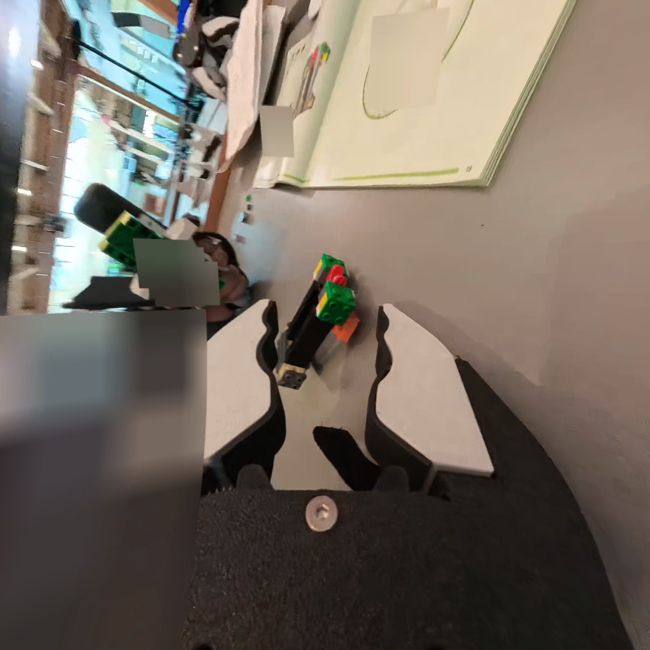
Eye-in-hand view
The surface at 99,39 is more remote from the camera than the surface at 635,98 by 458.0 cm.
The surface at 26,119 is more remote from the camera than the surface at 510,477 by 357.6 cm.
The surface at 225,63 is more remote from the camera than the surface at 430,164 by 59.3 cm.
Looking through the camera, the surface at 519,115 is about 11.1 cm away.
